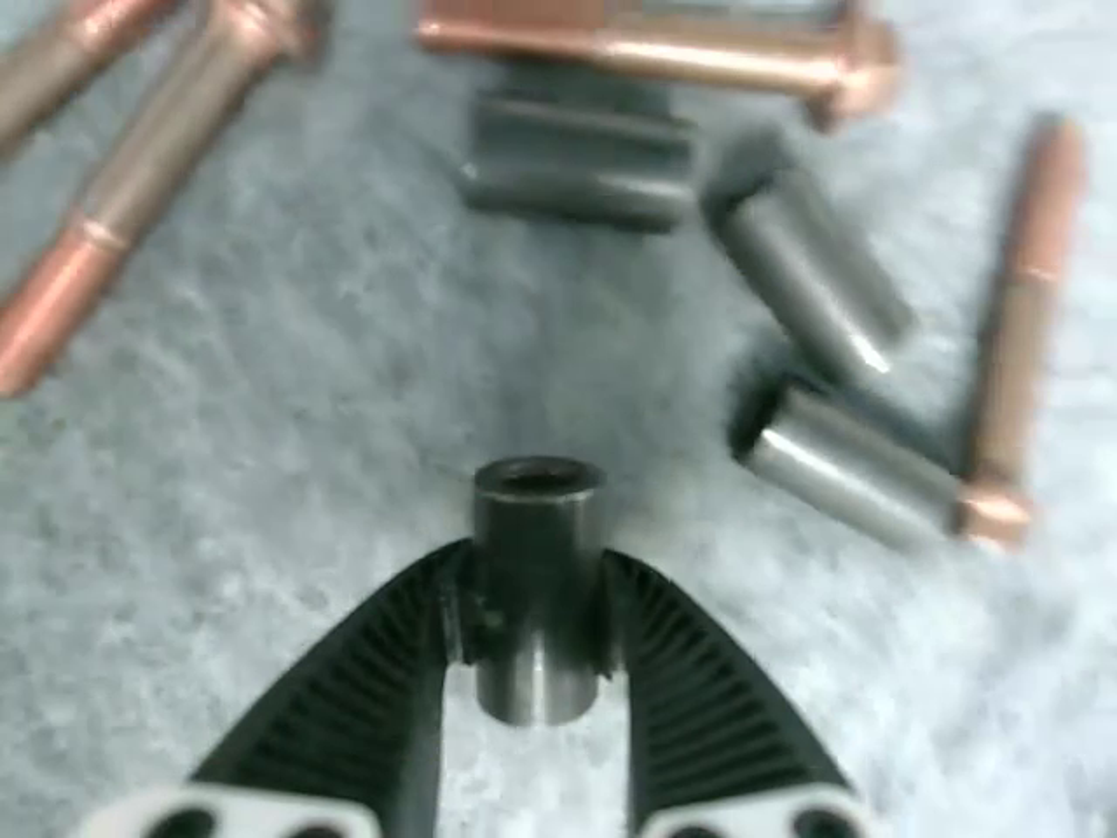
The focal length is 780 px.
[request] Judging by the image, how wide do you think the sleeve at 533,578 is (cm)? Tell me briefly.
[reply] To grasp the sleeve at 533,578, the gripper must open about 2.3 centimeters.
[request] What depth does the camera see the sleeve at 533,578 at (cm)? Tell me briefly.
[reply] Relative to the camera, the sleeve at 533,578 sits at a depth of 10.5 centimeters.
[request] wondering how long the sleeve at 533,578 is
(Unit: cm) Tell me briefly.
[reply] End to end, the sleeve at 533,578 spans about 3.8 centimeters.
